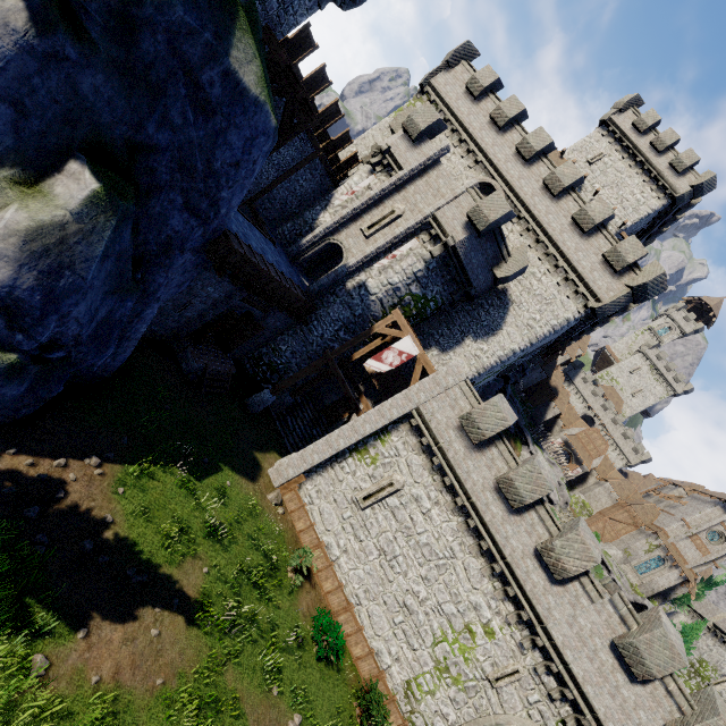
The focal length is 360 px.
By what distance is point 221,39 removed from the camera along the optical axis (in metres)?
9.03

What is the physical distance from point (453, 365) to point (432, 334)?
287 inches

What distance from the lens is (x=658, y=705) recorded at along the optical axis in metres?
13.4

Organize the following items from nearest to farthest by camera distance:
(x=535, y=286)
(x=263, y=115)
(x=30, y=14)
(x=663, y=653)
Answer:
(x=30, y=14) < (x=263, y=115) < (x=663, y=653) < (x=535, y=286)

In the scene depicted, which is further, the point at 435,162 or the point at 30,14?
the point at 435,162

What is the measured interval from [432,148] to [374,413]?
50.6ft

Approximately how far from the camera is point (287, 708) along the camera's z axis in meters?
12.0

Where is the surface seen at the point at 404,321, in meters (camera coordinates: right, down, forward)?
(2.13, -2.13, 18.70)

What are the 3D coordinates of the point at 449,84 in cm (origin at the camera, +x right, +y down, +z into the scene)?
(608, -1953, 2545)

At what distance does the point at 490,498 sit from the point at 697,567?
51963 mm

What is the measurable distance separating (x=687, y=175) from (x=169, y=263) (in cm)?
4244

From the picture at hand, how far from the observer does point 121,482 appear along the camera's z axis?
35.8 ft

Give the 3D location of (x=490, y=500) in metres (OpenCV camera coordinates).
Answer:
(5.52, 5.96, 15.69)

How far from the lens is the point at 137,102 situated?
26.8 feet

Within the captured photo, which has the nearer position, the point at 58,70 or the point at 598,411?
the point at 58,70

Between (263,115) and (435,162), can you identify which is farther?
(435,162)

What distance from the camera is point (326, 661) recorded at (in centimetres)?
1493

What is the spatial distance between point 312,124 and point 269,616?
19.0 metres

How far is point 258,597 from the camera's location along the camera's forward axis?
13500mm

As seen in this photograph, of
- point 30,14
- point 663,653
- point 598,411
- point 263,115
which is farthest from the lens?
point 598,411

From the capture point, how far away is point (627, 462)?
6694cm

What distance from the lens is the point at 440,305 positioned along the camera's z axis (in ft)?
74.4

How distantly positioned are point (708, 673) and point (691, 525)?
69.0 feet
